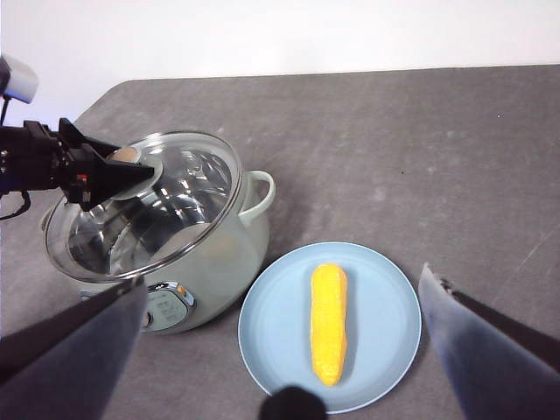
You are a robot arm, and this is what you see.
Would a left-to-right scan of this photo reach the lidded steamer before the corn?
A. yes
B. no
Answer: A. yes
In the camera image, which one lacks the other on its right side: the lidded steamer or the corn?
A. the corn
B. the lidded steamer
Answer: A. the corn
